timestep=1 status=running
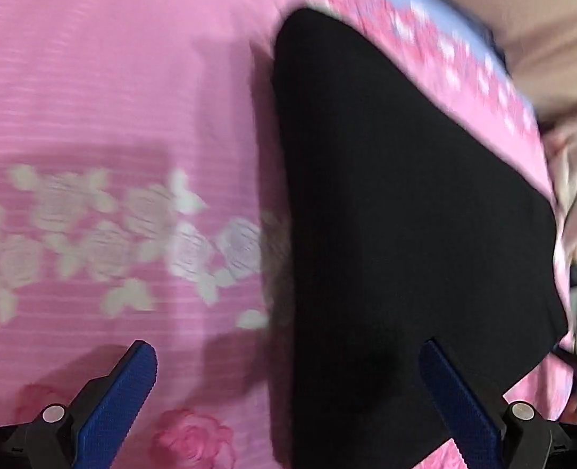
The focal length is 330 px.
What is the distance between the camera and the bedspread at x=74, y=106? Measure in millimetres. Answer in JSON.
{"result_mm": 113}
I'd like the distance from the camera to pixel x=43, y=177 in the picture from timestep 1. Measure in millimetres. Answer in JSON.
{"result_mm": 102}
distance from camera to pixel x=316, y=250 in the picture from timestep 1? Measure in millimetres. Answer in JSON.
{"result_mm": 133}
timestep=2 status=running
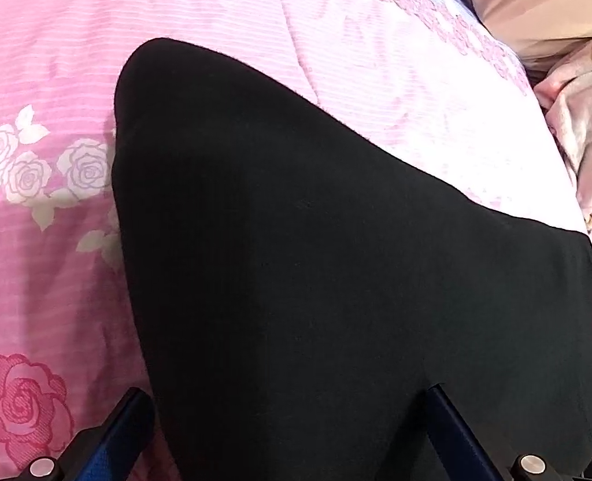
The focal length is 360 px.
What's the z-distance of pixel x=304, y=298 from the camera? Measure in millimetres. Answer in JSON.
{"result_mm": 106}
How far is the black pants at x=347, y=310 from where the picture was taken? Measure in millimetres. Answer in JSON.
{"result_mm": 114}
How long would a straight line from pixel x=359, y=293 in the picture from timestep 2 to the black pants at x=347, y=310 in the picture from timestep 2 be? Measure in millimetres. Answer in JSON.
{"result_mm": 8}
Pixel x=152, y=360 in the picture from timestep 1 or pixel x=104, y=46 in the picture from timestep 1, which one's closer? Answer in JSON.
{"result": "pixel x=152, y=360 in the picture from timestep 1"}
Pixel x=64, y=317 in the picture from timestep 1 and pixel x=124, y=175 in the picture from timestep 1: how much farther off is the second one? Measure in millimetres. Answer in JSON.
{"result_mm": 24}
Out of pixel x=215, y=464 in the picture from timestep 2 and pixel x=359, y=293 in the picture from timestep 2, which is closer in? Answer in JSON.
{"result": "pixel x=215, y=464 in the picture from timestep 2"}
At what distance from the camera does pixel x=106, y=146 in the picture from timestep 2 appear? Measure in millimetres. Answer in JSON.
{"result_mm": 128}
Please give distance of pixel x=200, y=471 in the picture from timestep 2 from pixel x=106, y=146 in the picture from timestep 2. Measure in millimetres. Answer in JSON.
{"result_mm": 123}
